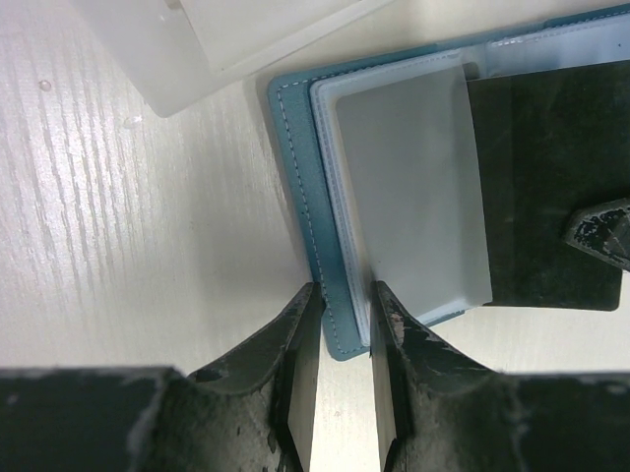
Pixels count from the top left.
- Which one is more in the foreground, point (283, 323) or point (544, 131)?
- Point (283, 323)
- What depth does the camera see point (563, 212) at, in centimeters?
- 13.6 centimetres
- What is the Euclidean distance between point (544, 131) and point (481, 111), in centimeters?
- 2.1 centimetres
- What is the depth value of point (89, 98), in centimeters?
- 11.9 centimetres
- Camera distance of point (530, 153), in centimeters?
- 13.4 centimetres
